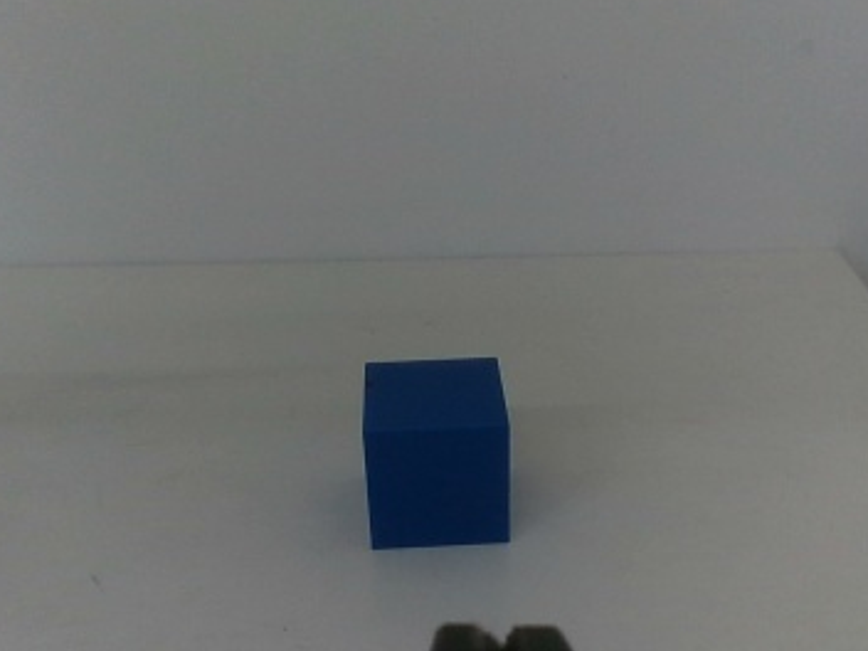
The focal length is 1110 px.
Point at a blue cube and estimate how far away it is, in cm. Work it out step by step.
Position in the image: (437, 462)
Edges: (432, 360), (442, 542)
Apparent span = √((442 - 432)² + (542 - 360)²) = 182 px
True span ≈ 6.8 cm
Distance from the camera = focal length × true span / apparent span = 1110 × 6.8 / 182 = 41.5 cm
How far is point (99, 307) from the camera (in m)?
0.604
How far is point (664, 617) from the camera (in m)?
0.367
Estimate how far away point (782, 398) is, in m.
0.495
